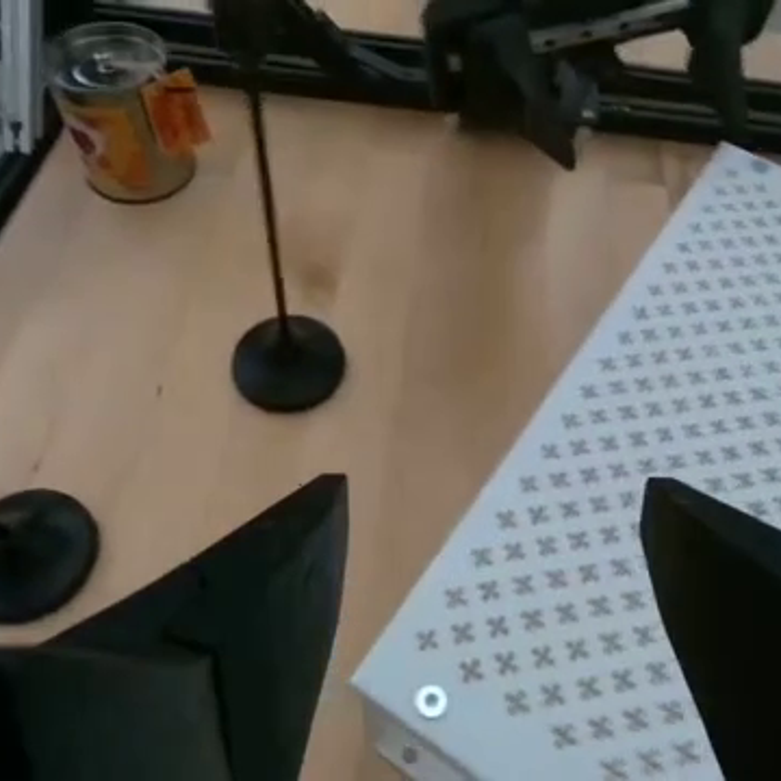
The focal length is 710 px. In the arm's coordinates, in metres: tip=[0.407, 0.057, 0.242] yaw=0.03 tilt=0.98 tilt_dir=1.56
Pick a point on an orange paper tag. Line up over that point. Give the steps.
Orange paper tag: at (168, 96)
Where the gripper would land: (450, 689)
Error right in the picture ≈ -0.173 m
Error up in the picture ≈ 0.358 m
Picture right, in the arm's axes = (cos(yaw), sin(yaw)) = (cos(0.03), sin(0.03)) = (1.000, 0.030)
Picture up, in the arm's axes = (-sin(yaw), cos(yaw)) = (-0.030, 1.000)
Move = error right × picture right + error up × picture up = -0.173 × (1.000, 0.030) + 0.358 × (-0.030, 1.000) = (-0.184, 0.353) m
Goal = tip + move = (0.407, 0.057) + (-0.184, 0.353) = (0.223, 0.410) m
Distance to move = √((-0.184)² + 0.353²) = 0.398 m
Lined up before the move (within 0.02 m)? 0.398 ≥ 0.02, so no
